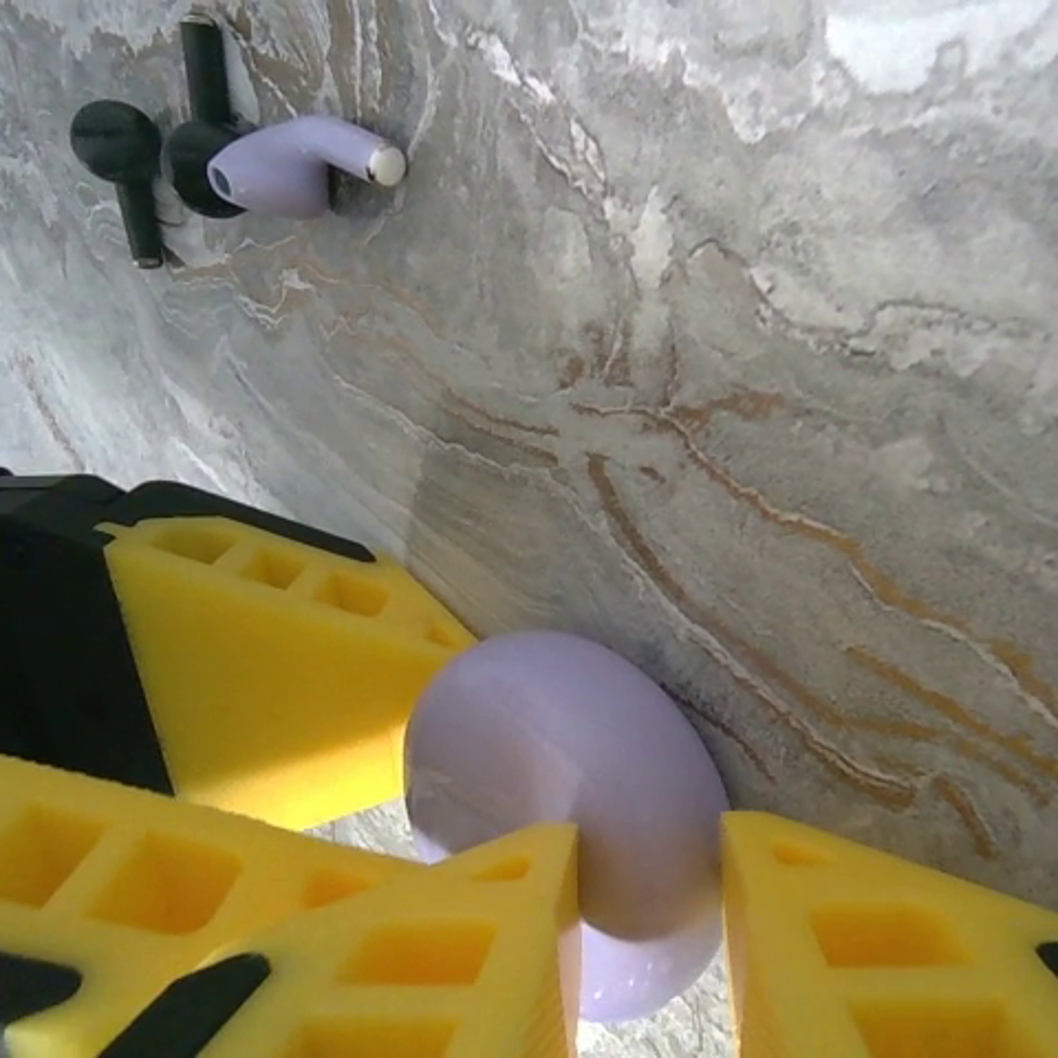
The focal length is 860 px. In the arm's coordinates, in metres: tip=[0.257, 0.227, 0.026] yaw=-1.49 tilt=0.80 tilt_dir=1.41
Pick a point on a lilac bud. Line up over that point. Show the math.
Lilac bud: at (298, 166)
Where the gripper would land: (651, 855)
Offset right in the image ≈ -0.074 m
Offset up in the image ≈ 0.078 m
Image right, in the arm's axes = (cos(yaw), sin(yaw)) = (cos(-1.49), sin(-1.49)) = (0.081, -0.997)
Image up, in the arm's axes = (-sin(yaw), cos(yaw)) = (0.997, 0.081)
Move = offset right × image right + offset up × image up = -0.074 × (0.081, -0.997) + 0.078 × (0.997, 0.081) = (0.072, 0.080) m
Target = tip + move = (0.257, 0.227) + (0.072, 0.080) = (0.329, 0.307) m
Distance to move = √(0.072² + 0.080²) = 0.108 m
Lined up already (within 0.02 m)? 0.108 ≥ 0.02, so no
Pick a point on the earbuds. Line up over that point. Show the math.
Earbuds: at (122, 162)
Where the gripper would land: (651, 855)
Offset right in the image ≈ -0.149 m
Offset up in the image ≈ 0.087 m
Image right, in the arm's axes = (cos(yaw), sin(yaw)) = (cos(-1.49), sin(-1.49)) = (0.081, -0.997)
Image up, in the arm's axes = (-sin(yaw), cos(yaw)) = (0.997, 0.081)
Move = offset right × image right + offset up × image up = -0.149 × (0.081, -0.997) + 0.087 × (0.997, 0.081) = (0.075, 0.156) m
Target = tip + move = (0.257, 0.227) + (0.075, 0.156) = (0.332, 0.383) m
Distance to move = √(0.075² + 0.156²) = 0.173 m
Lined up already (within 0.02 m)? 0.173 ≥ 0.02, so no
